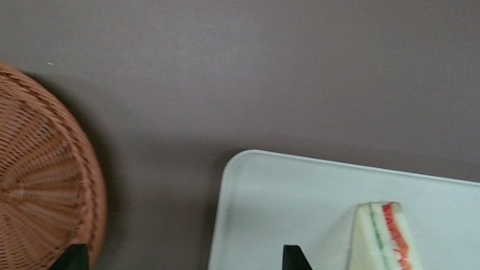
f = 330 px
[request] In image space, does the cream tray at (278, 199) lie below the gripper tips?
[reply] No.
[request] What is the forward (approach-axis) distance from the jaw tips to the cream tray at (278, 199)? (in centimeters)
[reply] 21.2 centimeters ahead.
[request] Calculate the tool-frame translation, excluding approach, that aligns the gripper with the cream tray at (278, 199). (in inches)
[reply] You'd move 3.5 inches right and 1.9 inches down.
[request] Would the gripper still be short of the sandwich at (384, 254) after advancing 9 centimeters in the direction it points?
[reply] Yes
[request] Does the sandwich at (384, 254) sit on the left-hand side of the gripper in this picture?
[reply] No
